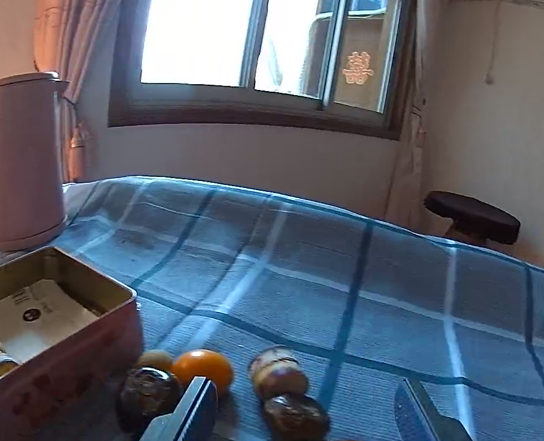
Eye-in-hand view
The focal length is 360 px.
Looking through the camera, the spot at pixel (235,25) is about 1.4 m away.
The extra depth of the spot at pixel (383,131) over the spot at pixel (375,414) is 2.0 m.
The spot at pixel (540,108) lies at roughly 1.8 m from the camera.
In the comparison between the spot at pixel (521,217) and the spot at pixel (258,264), the closer to the camera is the spot at pixel (258,264).
